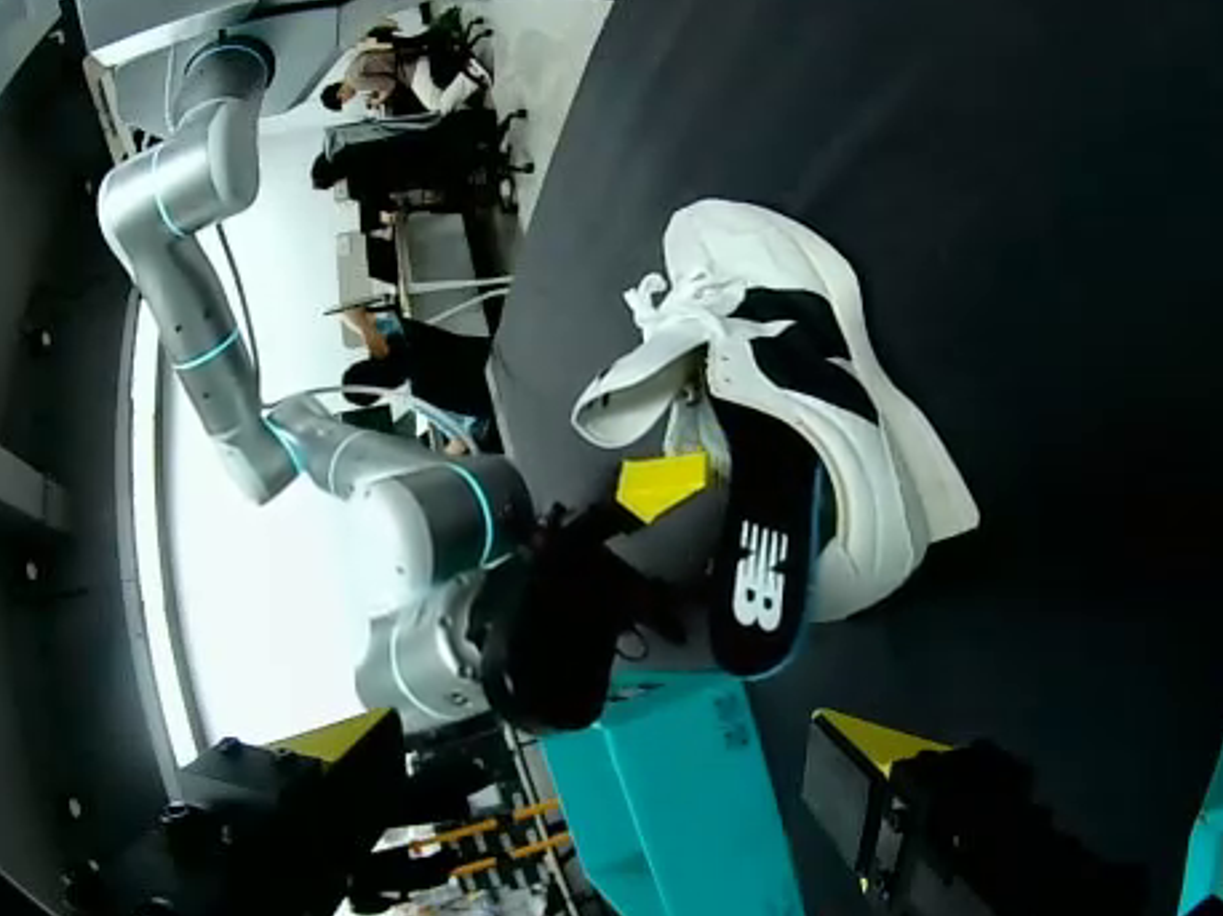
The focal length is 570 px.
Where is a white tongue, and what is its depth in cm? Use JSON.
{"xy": [620, 407], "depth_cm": 29.1}
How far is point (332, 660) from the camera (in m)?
2.824
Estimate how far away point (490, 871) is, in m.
2.357
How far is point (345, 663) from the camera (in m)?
2.846
